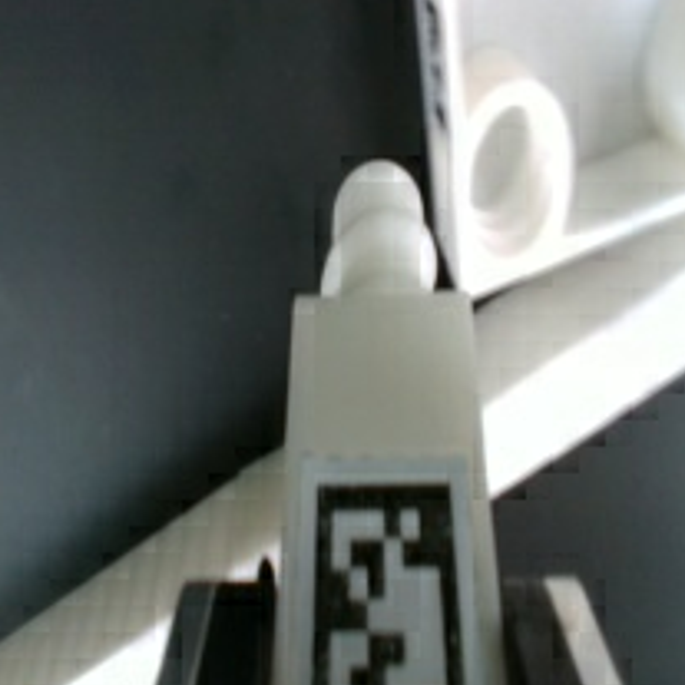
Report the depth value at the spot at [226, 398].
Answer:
About 18.7 centimeters
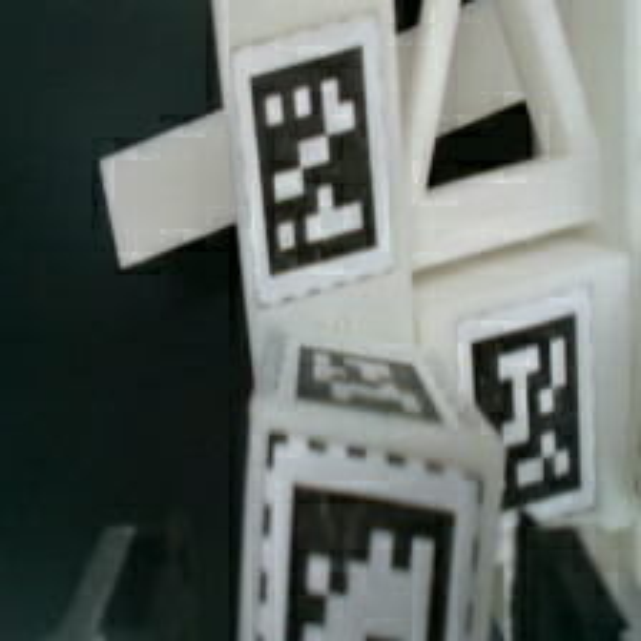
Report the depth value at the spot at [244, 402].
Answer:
About 18.7 centimeters
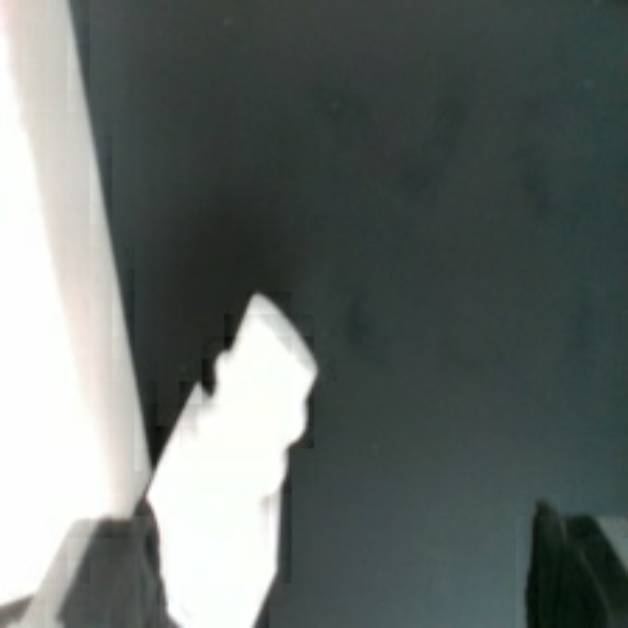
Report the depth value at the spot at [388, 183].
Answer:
About 12.7 centimeters
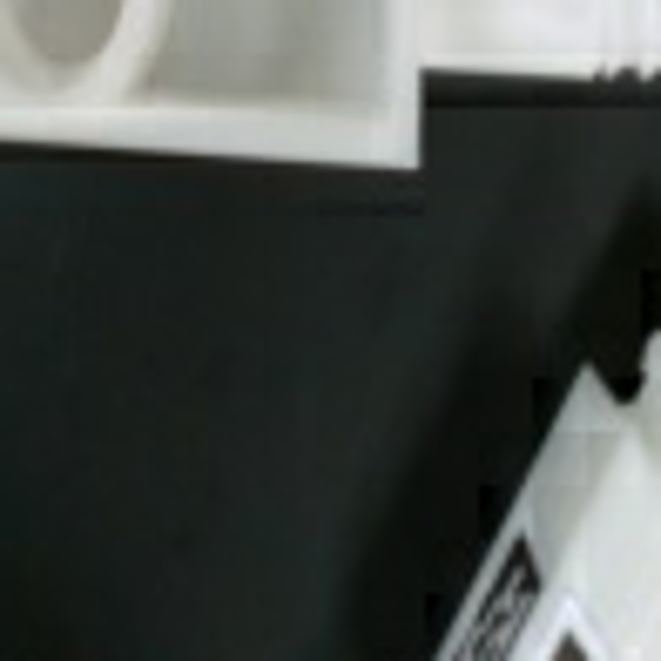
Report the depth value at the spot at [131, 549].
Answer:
About 19.7 centimeters
